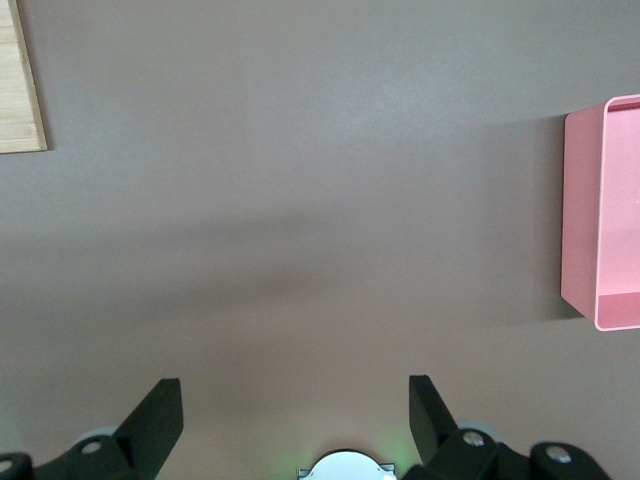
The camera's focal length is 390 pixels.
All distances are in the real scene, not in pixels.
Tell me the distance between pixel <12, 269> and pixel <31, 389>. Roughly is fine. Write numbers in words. nine inches
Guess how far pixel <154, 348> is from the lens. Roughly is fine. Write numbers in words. twenty-seven inches
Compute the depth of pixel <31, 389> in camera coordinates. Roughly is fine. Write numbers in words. twenty-eight inches
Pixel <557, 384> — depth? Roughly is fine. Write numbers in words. twenty-seven inches
